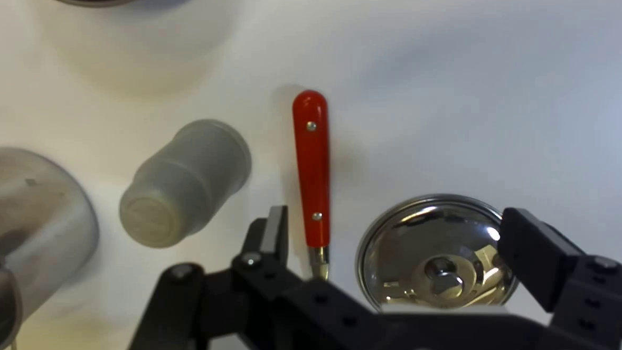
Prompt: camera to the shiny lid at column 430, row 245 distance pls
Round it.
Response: It's roughly 0.21m from the lens.

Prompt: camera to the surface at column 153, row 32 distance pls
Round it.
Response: It's roughly 0.20m from the lens.

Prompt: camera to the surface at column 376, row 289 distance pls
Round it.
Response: It's roughly 0.23m from the lens.

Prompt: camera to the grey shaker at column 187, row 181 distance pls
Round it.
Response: It's roughly 0.17m from the lens.

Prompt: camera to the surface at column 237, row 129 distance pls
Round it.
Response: It's roughly 0.22m from the lens.

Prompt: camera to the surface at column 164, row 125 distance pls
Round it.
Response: It's roughly 0.22m from the lens.

